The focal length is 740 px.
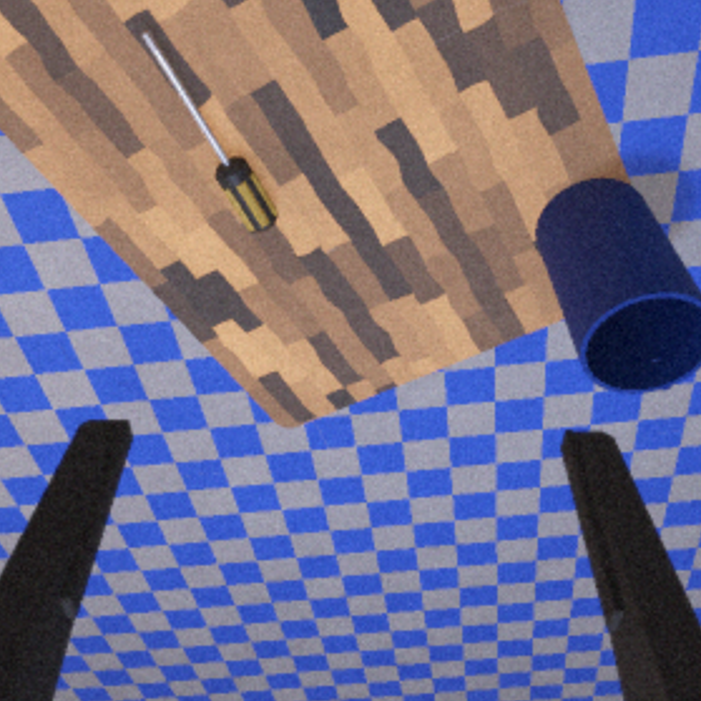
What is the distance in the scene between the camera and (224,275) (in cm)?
47.5

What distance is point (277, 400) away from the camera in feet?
1.819

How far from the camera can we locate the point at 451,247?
462 millimetres

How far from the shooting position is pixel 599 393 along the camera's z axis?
553 mm

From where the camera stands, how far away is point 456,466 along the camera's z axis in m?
0.609

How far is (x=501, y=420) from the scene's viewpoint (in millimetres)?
573

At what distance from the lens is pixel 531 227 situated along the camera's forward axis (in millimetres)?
452
